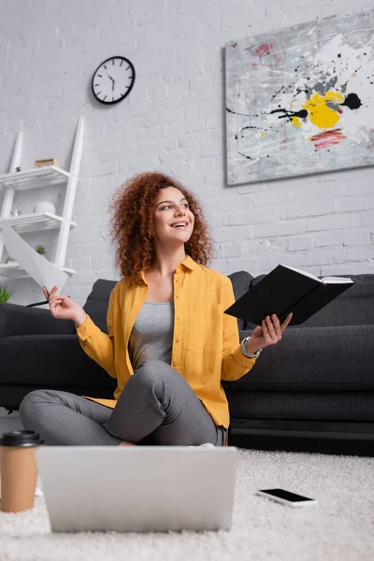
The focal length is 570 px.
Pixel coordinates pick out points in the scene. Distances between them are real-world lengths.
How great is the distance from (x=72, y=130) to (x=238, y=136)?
122 cm

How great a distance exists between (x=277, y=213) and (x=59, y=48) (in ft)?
6.67

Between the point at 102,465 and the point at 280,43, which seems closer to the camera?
the point at 102,465

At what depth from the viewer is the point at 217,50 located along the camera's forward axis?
3.47m

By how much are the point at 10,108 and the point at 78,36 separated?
69 cm

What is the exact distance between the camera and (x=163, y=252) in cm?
190

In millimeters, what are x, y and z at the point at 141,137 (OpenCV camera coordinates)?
(-288, -906, 3641)

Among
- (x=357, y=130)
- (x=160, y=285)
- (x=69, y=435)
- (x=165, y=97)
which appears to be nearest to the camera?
(x=69, y=435)

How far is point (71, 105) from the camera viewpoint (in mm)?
3883

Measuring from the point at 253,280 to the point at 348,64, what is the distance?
1284 millimetres

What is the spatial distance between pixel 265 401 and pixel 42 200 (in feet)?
7.98

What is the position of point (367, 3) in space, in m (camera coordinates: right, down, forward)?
(0.97, -1.49, 3.09)

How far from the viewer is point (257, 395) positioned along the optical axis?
6.75ft

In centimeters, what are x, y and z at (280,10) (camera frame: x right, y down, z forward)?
(54, -156, 331)

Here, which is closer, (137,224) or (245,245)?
(137,224)

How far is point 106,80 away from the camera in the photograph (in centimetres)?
379

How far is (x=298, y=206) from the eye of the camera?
10.3 ft

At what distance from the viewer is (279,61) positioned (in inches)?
127

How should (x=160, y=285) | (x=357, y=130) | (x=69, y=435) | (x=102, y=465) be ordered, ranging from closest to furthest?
(x=102, y=465) → (x=69, y=435) → (x=160, y=285) → (x=357, y=130)

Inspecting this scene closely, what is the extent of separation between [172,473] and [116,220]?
4.53ft

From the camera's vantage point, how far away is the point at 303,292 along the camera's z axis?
148cm

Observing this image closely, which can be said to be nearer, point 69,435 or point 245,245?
point 69,435

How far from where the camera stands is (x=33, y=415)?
158cm
